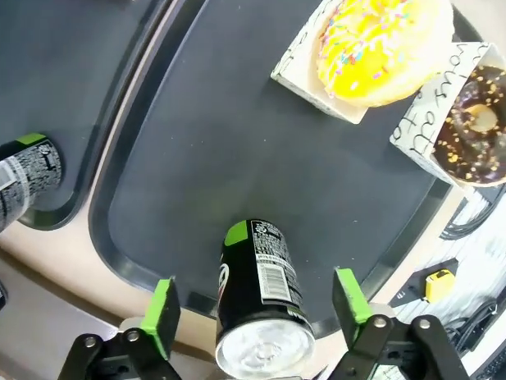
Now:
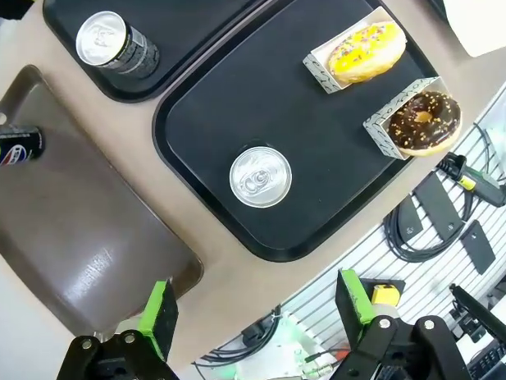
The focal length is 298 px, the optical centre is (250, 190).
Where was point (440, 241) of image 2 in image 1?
[486, 204]
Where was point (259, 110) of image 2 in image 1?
[229, 177]
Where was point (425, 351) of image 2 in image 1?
on the gripper
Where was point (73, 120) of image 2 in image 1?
[12, 257]
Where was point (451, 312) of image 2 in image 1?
out of view
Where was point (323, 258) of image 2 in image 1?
hidden
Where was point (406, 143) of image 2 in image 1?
[469, 175]
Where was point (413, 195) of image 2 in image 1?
hidden
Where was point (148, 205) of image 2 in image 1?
hidden
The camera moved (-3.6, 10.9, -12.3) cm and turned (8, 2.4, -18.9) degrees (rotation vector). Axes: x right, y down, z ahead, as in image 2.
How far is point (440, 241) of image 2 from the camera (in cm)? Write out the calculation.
In image 1: (486, 204)
Lens distortion: too large to triangulate
Depth ≈ 54.3 cm
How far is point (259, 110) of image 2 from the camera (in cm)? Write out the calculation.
In image 1: (229, 177)
Lens distortion: small
Without the rotation = (229, 177) rotated by (-8, -2.4, 18.9) degrees = (215, 210)
Parallax in y = 210 - 110 = 100 px
Pixels from centre = 210 - 190 = 20 px
Depth = (focal length · move down - pixels from centre · move ahead) / parallax = (298 · 10.9 - 20 · (-12.3)) / 100 = (3248.2 - (-246)) / 100 = 3494.2 / 100 = 34.9 cm
